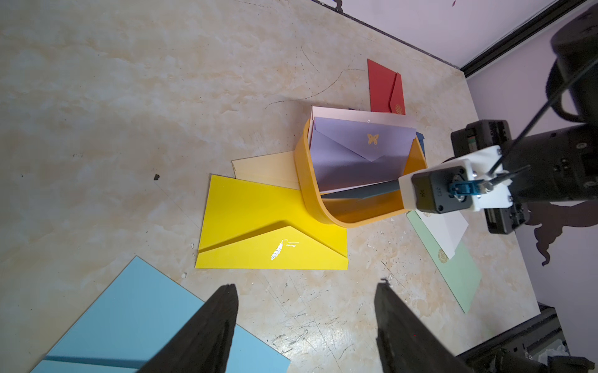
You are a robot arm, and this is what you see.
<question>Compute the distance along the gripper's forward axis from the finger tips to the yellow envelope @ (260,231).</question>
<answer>167 millimetres</answer>
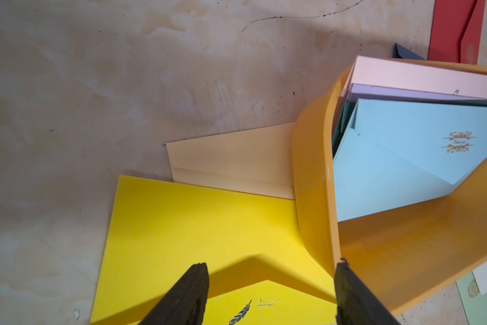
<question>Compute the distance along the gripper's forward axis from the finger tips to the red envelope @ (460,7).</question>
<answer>275 millimetres</answer>
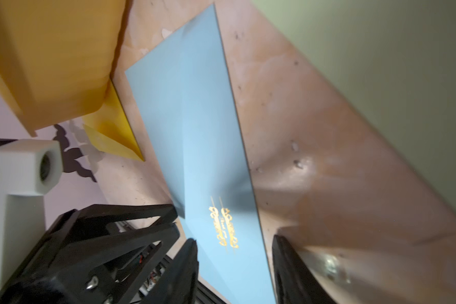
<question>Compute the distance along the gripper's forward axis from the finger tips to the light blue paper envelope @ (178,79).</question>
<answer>46 millimetres</answer>
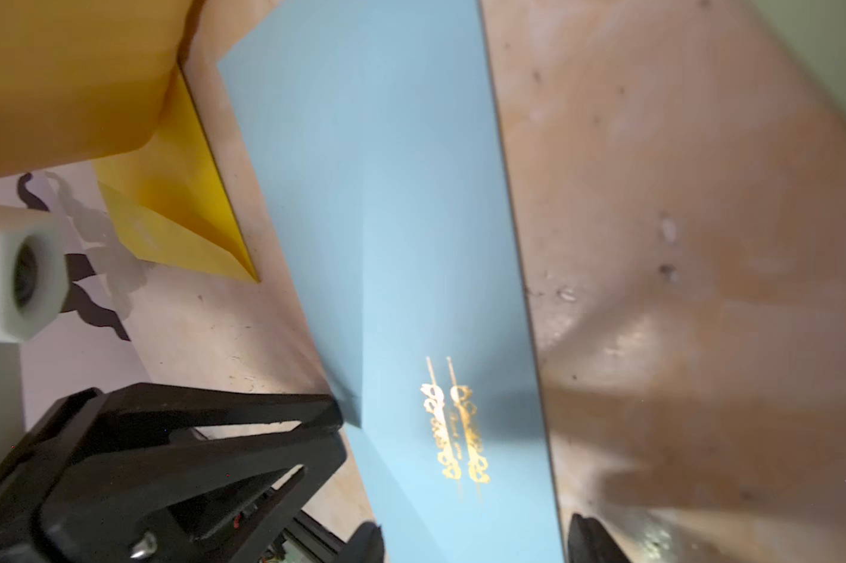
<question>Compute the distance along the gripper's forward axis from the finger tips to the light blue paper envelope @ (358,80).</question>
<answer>49 millimetres</answer>
